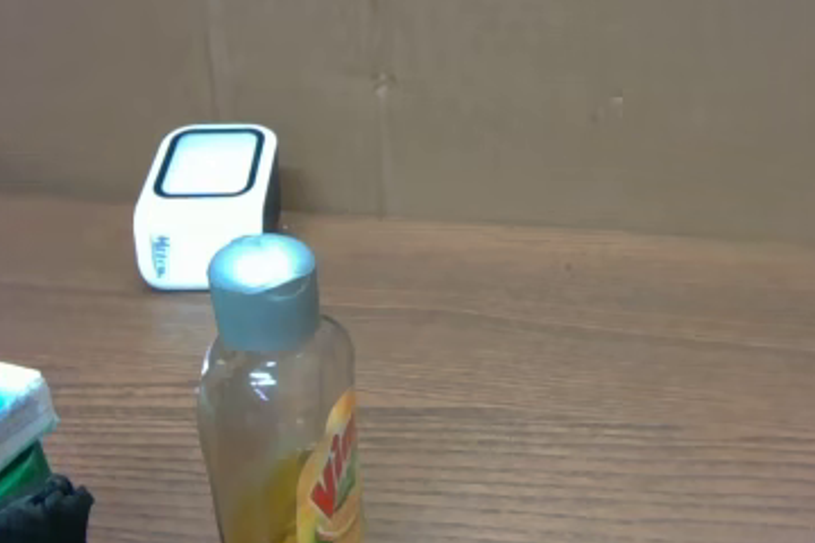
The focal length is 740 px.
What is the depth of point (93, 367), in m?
0.44
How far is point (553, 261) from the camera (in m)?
0.57
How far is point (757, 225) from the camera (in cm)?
60.7
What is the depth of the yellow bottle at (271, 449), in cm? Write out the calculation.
Actual size ≈ 4.7 cm
Endpoints: (203, 456), (357, 441)
Apparent size = √((357 − 203)² + (456 − 441)²) = 155 px
Depth = focal length × actual size ÷ apparent size = 740 × 4.7 ÷ 155 = 22.4 cm
